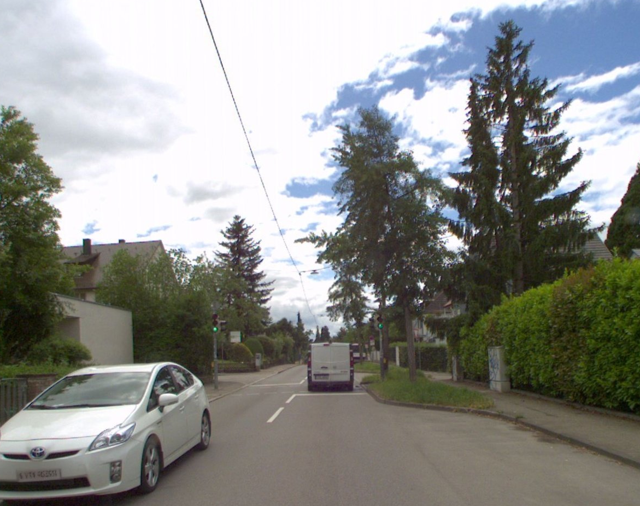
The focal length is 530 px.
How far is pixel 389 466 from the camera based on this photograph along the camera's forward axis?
6721 mm

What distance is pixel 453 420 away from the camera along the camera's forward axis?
10.9 metres

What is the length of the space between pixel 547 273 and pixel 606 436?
622 inches

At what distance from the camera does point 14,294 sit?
14.5m

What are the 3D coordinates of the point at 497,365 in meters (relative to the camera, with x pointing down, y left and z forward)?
(3.61, -5.73, 16.76)

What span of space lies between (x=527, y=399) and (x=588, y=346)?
342 cm

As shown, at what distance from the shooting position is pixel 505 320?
16.4 metres

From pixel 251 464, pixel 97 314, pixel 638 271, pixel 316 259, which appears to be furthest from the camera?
pixel 316 259

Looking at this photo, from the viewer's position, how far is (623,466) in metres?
6.32

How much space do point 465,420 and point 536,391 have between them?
5132 millimetres

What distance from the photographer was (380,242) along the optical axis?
761 inches

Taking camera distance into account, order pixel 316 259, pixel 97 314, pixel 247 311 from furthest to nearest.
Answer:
pixel 247 311, pixel 316 259, pixel 97 314

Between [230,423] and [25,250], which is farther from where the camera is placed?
[25,250]

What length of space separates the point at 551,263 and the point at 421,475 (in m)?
18.8

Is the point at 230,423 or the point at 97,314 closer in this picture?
the point at 230,423

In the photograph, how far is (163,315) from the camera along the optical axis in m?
26.4

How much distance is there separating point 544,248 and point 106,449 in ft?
62.6

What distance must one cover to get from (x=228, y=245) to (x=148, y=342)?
151 feet

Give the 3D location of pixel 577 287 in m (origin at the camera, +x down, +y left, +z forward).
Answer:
(0.79, -5.63, 11.67)

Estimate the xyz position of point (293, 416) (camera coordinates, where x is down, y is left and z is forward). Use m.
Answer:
(3.85, 0.65, 12.24)

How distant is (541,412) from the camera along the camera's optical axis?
1106cm

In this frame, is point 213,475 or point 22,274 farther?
point 22,274

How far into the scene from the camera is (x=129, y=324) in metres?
25.6
